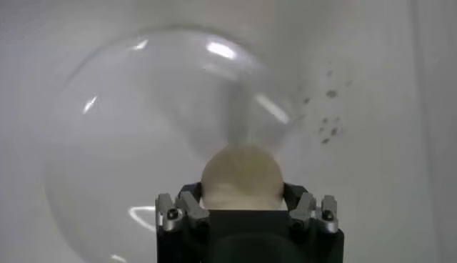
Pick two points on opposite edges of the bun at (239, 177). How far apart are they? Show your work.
True size ≈ 7.5 cm
Endpoints: (201, 177), (282, 177)
Size in the image = 282 - 201 = 81 px
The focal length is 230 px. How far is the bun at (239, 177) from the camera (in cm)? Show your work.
Depth = focal length × true size / size in the image = 230 × 7.5 / 81 = 21.3 cm
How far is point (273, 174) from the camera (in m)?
0.215
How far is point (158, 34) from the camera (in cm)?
31.2
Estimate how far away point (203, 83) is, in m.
0.317
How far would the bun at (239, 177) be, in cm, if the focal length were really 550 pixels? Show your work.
Depth = focal length × true size / size in the image = 550 × 7.5 / 81 = 50.9 cm
